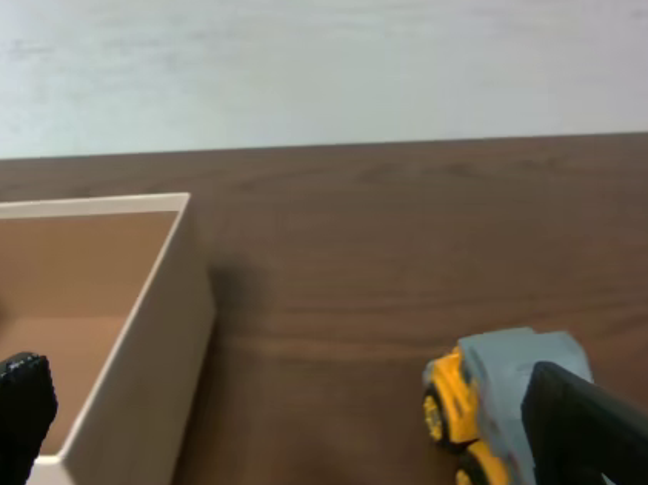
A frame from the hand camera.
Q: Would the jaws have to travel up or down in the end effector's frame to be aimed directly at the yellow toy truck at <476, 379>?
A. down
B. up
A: A
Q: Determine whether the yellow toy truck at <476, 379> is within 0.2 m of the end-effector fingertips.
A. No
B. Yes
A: B
